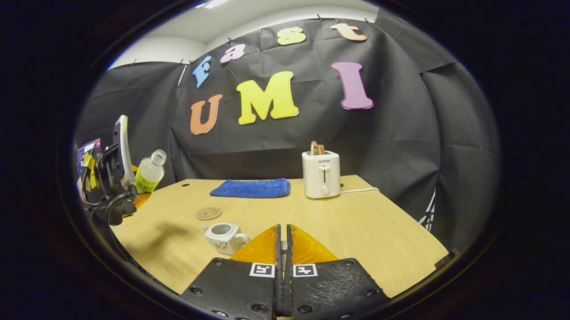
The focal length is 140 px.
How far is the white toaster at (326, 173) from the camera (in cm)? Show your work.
Real size ≈ 12.5 cm
Edges: (303, 175), (339, 173)
Size in the image = √((339 − 303)² + (175 − 173)²) = 36 px
Depth = focal length × real size ÷ size in the image = 140 × 12.5 ÷ 36 = 48.6 cm
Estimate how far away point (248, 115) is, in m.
0.76
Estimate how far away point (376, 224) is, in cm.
26.2
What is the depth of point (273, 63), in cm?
67.7
